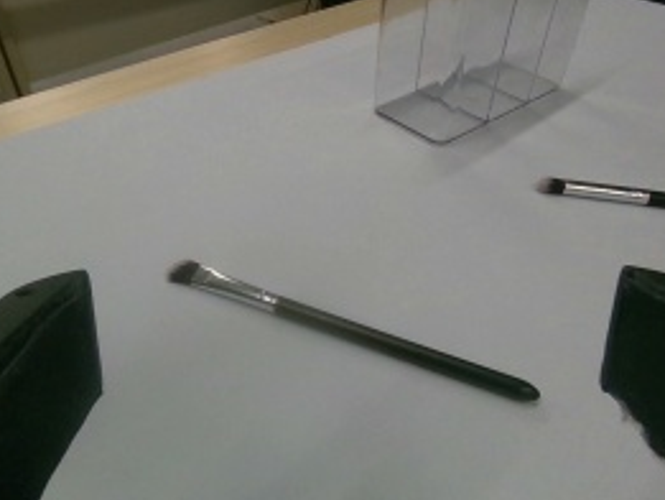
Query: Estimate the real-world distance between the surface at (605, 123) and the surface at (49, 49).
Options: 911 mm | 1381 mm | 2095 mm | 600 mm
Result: 1381 mm
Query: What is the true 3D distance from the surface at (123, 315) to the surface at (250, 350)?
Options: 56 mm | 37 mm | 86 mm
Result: 56 mm
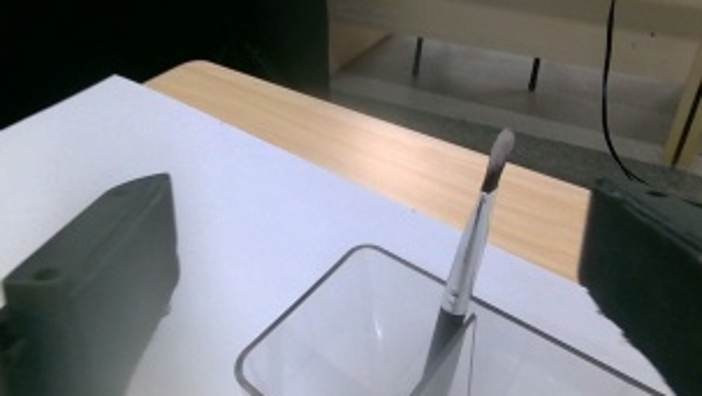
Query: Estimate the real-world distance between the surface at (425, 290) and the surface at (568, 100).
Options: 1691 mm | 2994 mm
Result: 1691 mm
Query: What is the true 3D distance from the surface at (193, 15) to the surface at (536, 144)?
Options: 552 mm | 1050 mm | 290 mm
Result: 1050 mm
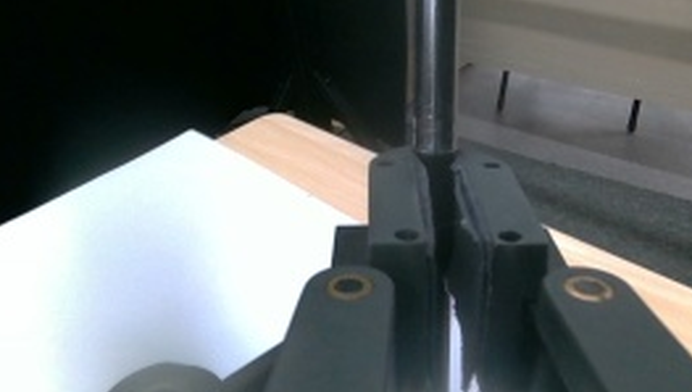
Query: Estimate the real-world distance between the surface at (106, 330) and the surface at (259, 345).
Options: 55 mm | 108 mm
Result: 108 mm
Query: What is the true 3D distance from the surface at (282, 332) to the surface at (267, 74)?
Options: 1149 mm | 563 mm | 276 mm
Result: 1149 mm
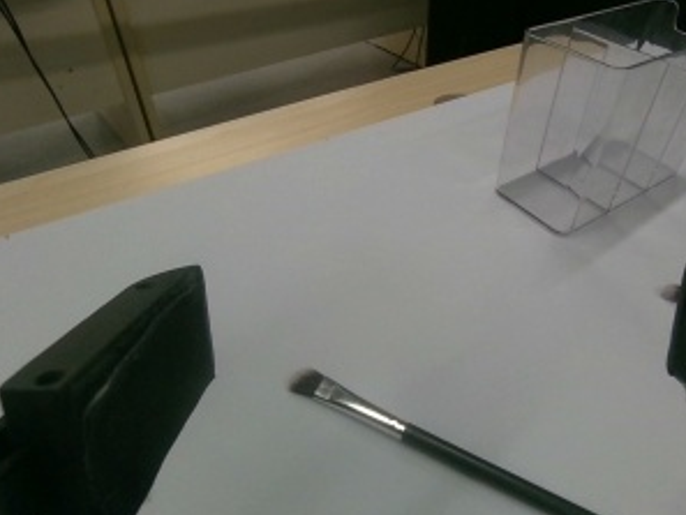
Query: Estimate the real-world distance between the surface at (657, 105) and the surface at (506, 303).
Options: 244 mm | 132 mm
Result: 132 mm
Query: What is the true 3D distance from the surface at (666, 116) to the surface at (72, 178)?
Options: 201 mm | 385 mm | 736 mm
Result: 385 mm
